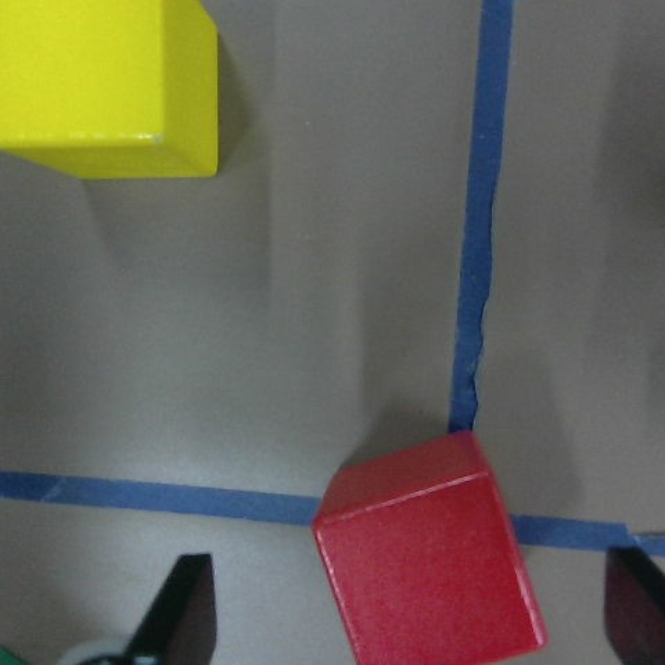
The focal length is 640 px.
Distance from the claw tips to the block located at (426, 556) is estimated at 0.3 inches.
